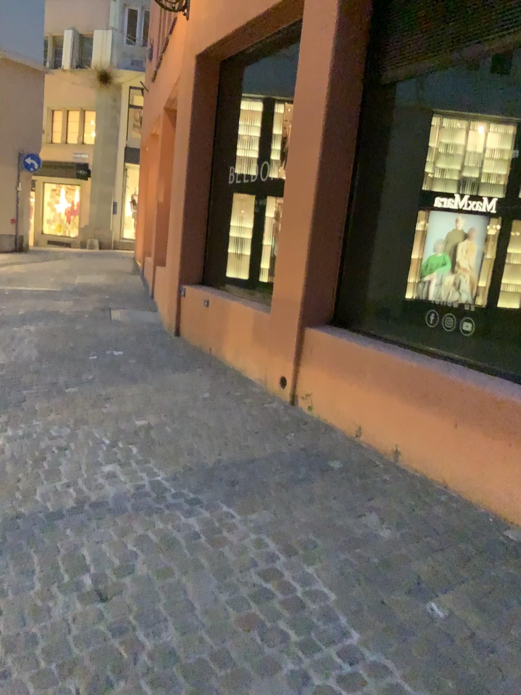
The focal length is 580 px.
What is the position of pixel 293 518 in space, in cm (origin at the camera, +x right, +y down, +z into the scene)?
(16, 86, 277)

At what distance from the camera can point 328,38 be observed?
14.2 feet

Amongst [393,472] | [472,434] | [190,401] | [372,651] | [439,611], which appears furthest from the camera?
[190,401]

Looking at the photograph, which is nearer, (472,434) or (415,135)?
(472,434)

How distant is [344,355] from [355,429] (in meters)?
0.52

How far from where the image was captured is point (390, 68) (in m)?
4.06

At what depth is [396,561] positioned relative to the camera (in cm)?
244

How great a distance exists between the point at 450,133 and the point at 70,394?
3338 mm

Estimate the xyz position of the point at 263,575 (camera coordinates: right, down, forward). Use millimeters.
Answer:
(15, 933, 2291)

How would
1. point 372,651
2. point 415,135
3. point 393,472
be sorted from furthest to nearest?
point 415,135 → point 393,472 → point 372,651

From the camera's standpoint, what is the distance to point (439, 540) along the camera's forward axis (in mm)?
2631

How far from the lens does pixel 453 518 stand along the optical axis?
9.30 ft

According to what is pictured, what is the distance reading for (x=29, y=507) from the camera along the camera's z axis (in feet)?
9.08

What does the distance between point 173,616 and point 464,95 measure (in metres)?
3.24

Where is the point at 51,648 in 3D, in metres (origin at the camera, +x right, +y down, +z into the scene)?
(-0.66, 0.99, 1.85)

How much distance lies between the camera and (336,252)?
4590 mm

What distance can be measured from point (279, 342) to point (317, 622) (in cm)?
294

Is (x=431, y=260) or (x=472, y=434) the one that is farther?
(x=431, y=260)

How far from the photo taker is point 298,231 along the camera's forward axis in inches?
177

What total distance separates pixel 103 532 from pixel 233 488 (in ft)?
2.49

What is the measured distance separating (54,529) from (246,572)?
0.91 m

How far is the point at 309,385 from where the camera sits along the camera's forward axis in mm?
4500

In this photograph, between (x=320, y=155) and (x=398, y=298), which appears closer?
(x=398, y=298)
